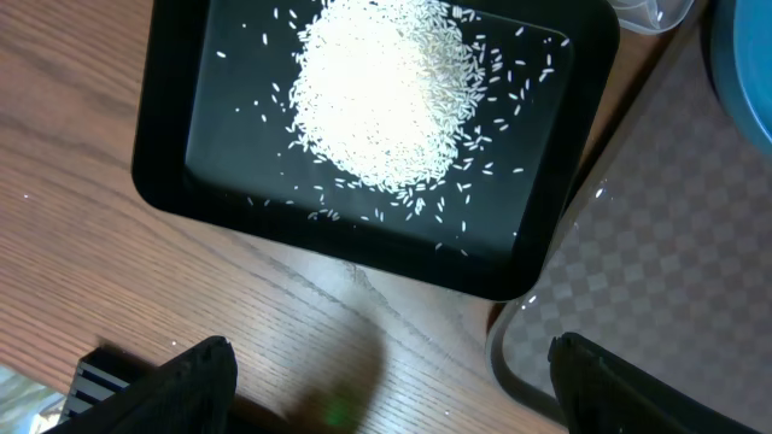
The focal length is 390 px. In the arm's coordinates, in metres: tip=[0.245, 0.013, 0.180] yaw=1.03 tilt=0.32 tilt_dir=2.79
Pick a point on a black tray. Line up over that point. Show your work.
Black tray: pixel (210, 169)
Spot straight below the gripper: (403, 226)
Offset right in the picture: about -0.144 m
Offset up in the picture: about 0.040 m
Picture right, in the arm's axes = (cos(yaw), sin(yaw)) = (cos(1.03), sin(1.03)) = (0.515, 0.857)
Picture up, in the arm's axes = (-sin(yaw), cos(yaw)) = (-0.857, 0.515)
Move = offset right * picture right + offset up * picture up = -0.144 * (0.515, 0.857) + 0.040 * (-0.857, 0.515) = (-0.108, -0.103) m
Goal = tip + move = (0.245, 0.013) + (-0.108, -0.103) = (0.137, -0.090) m
Distance to move = sqrt((-0.108)^2 + (-0.103)^2) = 0.149 m
Already lined up (within 0.02 m)? 0.149 >= 0.02, so no
